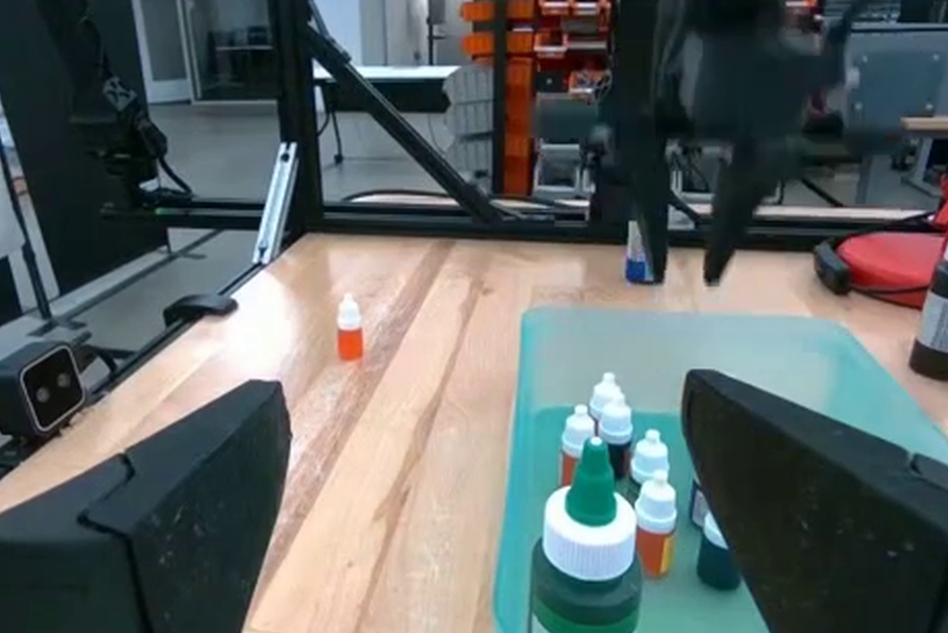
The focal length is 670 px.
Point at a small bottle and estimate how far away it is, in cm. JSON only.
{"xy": [658, 514], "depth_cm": 28.9}
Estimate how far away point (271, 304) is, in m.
0.602
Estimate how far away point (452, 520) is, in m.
0.336
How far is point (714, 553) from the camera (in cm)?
29.0
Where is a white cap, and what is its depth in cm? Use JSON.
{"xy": [650, 452], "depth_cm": 31.7}
